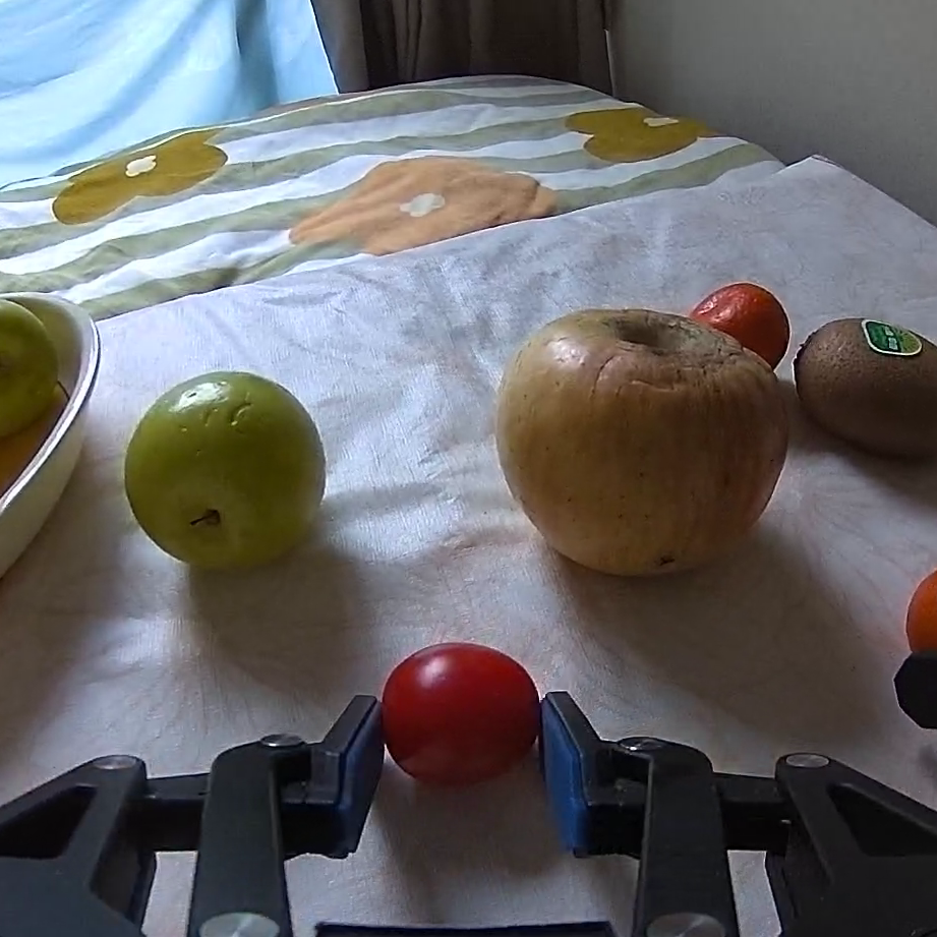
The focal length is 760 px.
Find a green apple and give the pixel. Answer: (222, 469)
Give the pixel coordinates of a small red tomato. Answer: (461, 713)
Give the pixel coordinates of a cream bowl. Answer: (77, 406)
